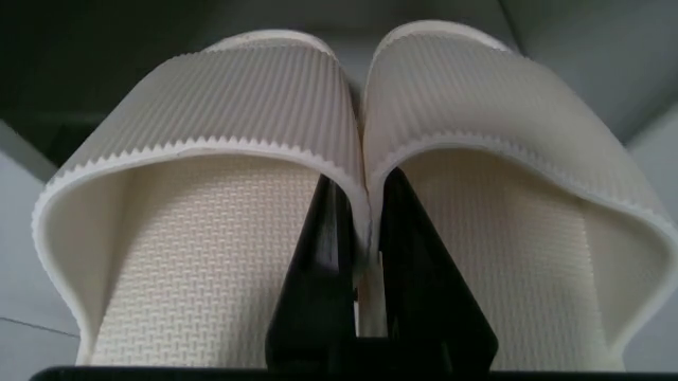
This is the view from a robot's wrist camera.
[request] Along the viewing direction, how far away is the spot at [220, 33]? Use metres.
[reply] 0.380 metres
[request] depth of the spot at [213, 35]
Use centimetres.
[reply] 38.2 centimetres
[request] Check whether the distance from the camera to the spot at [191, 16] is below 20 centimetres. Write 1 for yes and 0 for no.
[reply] 0
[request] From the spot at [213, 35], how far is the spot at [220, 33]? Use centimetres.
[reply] 0.9 centimetres
